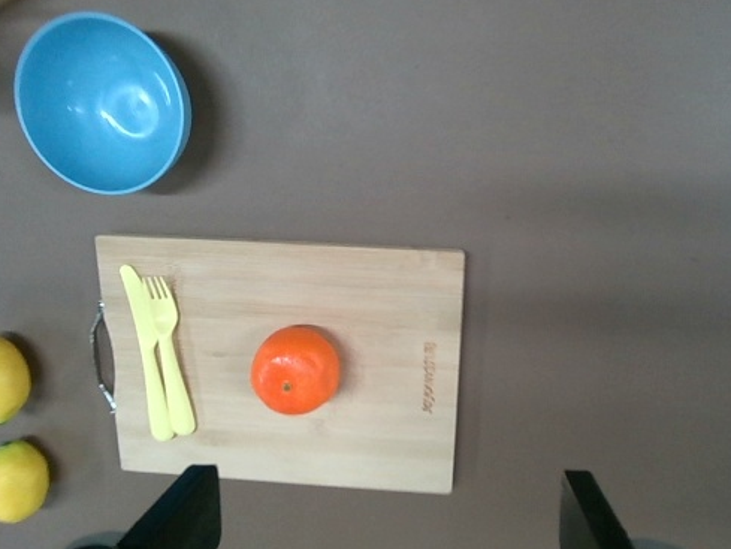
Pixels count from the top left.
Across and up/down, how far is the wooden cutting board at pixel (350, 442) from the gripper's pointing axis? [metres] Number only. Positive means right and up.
[-0.064, -0.124]
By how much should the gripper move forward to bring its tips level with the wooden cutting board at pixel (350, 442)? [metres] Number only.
0.382
